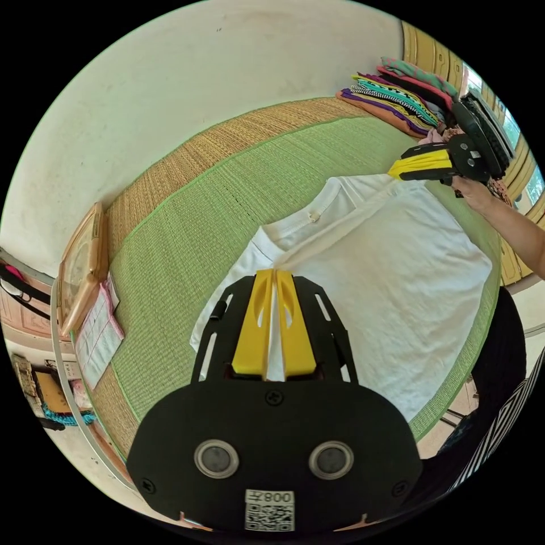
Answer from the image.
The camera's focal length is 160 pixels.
Less than 300 millimetres between the lens and point 319,241? (Y/N) Answer: Y
Estimate depth: point 165,269. In millimeters, please. Digits only. Answer: 266
What's the range from the camera to point 198,287 (millimeters)? Digits only. Answer: 251
